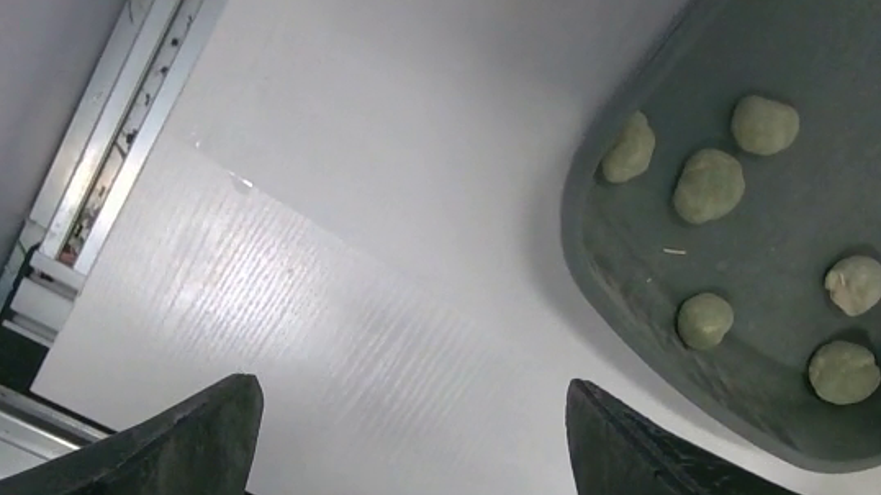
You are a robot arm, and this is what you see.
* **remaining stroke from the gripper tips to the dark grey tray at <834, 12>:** 230 millimeters.
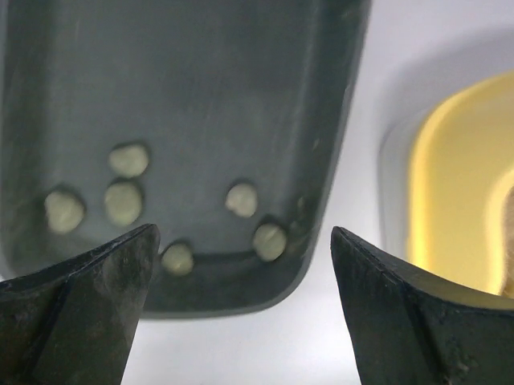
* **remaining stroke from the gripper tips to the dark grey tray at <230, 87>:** 189 millimeters.
